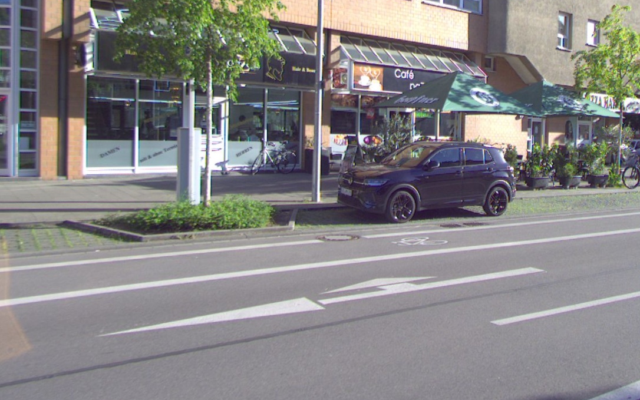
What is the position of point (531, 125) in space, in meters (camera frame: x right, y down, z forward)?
(10.03, -3.35, 26.55)

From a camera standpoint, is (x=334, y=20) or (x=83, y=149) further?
(x=334, y=20)

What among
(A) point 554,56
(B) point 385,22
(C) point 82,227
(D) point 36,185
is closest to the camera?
(C) point 82,227

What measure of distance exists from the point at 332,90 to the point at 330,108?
498 cm

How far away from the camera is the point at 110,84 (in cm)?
2263

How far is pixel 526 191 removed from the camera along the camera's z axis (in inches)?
629

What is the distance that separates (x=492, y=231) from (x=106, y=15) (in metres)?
11.5

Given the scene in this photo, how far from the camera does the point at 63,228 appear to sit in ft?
34.1

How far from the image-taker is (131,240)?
9.56 meters

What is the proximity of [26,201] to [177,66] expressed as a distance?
4.23 metres

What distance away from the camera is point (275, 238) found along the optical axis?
9916mm

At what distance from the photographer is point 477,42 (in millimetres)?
22897

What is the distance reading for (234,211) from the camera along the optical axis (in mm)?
10618

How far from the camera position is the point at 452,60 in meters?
22.4

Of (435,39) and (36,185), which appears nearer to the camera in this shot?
(36,185)

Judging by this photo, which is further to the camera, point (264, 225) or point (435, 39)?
point (435, 39)

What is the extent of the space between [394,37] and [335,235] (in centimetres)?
1289

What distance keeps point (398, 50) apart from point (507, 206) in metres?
9.52

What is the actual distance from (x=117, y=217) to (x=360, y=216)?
4.49 m

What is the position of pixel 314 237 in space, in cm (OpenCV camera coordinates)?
(-5, 58, 997)

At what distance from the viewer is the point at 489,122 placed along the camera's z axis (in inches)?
974

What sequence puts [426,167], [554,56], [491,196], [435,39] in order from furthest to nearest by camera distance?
[554,56]
[435,39]
[491,196]
[426,167]

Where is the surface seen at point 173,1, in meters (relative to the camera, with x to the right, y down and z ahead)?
(-2.32, -3.08, 9.57)
